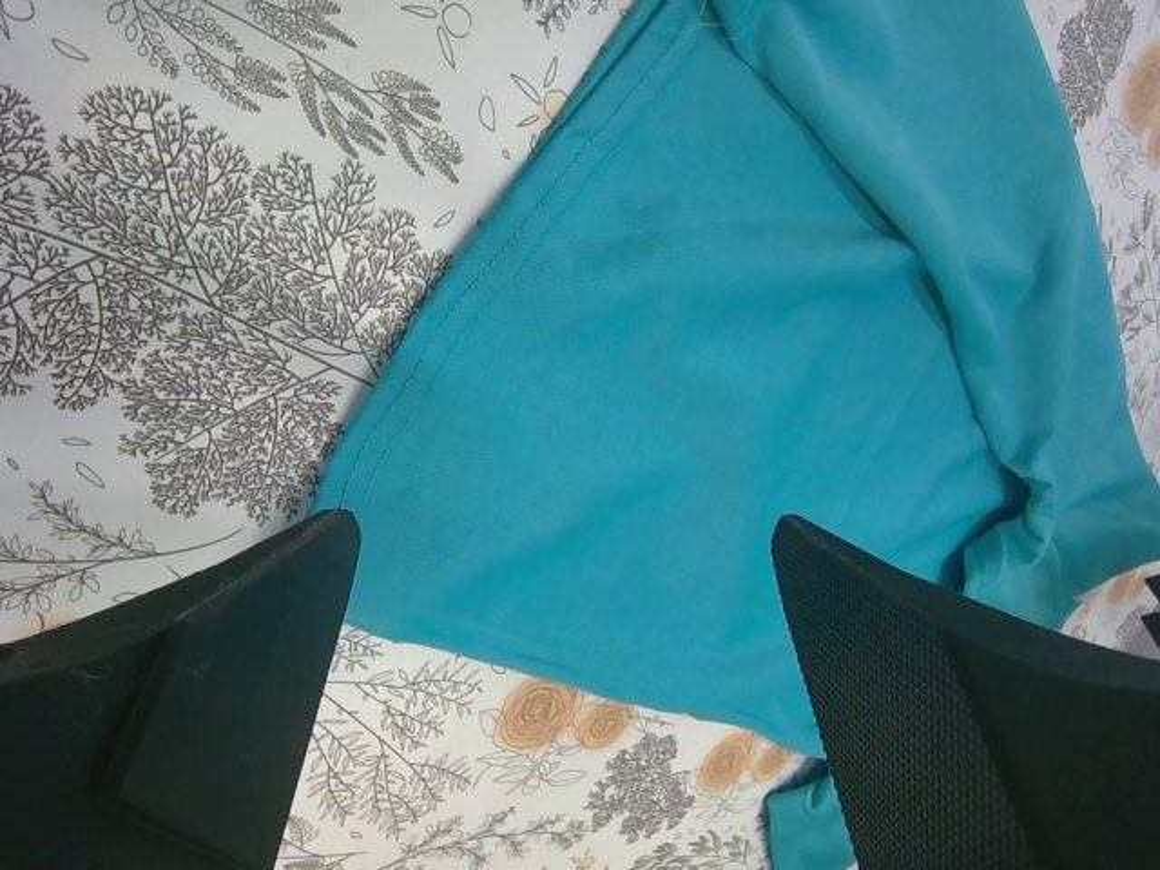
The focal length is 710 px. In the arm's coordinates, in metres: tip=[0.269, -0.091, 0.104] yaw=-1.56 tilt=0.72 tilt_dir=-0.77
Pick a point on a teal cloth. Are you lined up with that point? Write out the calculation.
Teal cloth: pixel (791, 276)
Going straight down, the gripper lands at: (416, 409)
Gap right in the image ≈ 0.146 m
Gap up in the image ≈ 0.029 m
Image right, in the arm's axes = (cos(yaw), sin(yaw)) = (cos(-1.56), sin(-1.56)) = (0.011, -1.000)
Image up, in the arm's axes = (-sin(yaw), cos(yaw)) = (1.000, 0.011)
Move = gap right × image right + gap up × image up = 0.146 × (0.011, -1.000) + 0.029 × (1.000, 0.011) = (0.031, -0.146) m
Target = tip + move = (0.269, -0.091) + (0.031, -0.146) = (0.300, -0.237) m
Length of the move = √(0.031² + (-0.146)²) = 0.149 m
Lined up (within 0.02 m)? 0.149 ≥ 0.02, so no
